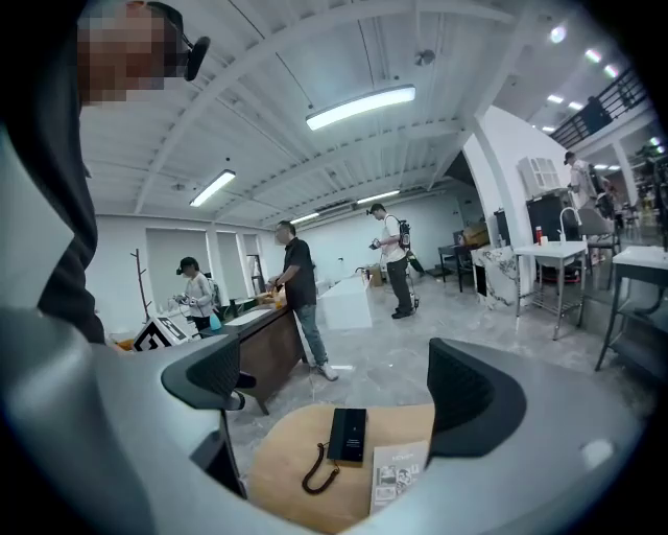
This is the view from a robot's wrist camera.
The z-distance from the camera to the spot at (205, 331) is 0.98 meters.
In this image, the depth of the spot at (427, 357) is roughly 1.21 meters.
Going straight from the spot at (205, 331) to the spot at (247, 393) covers 0.58 meters.
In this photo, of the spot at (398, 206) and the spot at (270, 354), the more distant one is the spot at (398, 206).
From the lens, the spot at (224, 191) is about 2.52 meters away.
